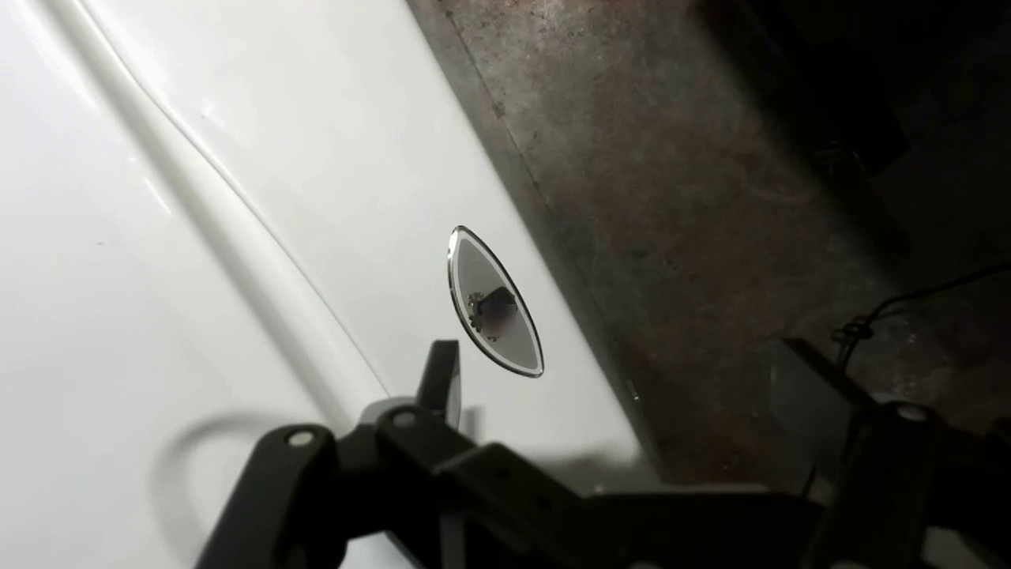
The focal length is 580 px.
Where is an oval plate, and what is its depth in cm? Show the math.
Position in the image: (493, 313)
Edges: (451, 234), (526, 375)
Size in the image = √((526 − 451)² + (375 − 234)²) = 160 px
Physical size ≈ 9.0 cm
Distance from the camera = focal length × physical size ÷ size in the image = 580 × 9.0 ÷ 160 = 32.6 cm
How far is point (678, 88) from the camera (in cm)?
110.2
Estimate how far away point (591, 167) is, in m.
1.141
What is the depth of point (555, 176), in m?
1.146
